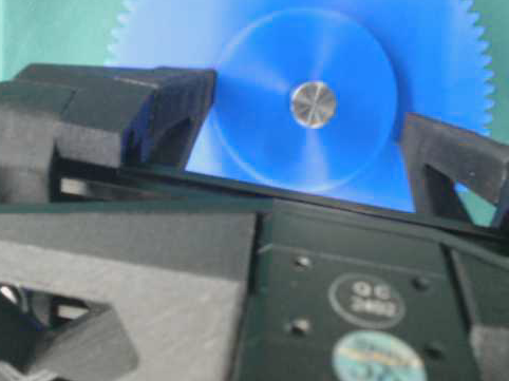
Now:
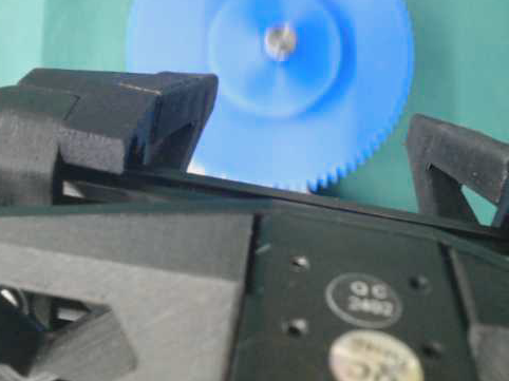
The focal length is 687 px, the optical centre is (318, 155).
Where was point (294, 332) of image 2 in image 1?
on the gripper
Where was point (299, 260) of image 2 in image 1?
moved
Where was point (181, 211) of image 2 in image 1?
on the gripper
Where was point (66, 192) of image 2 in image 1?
moved
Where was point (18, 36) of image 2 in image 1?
out of view
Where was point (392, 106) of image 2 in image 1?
hidden
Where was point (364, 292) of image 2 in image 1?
moved
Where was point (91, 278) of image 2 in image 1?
moved
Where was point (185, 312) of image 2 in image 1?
moved
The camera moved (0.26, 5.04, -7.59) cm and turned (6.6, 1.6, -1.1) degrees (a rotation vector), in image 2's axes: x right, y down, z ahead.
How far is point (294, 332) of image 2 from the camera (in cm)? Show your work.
In image 1: it moves with the camera, so can't triangulate
Depth by eye ~ 7.8 cm
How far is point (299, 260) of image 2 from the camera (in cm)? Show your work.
In image 1: it moved, so can't triangulate
Depth by eye ~ 9.0 cm
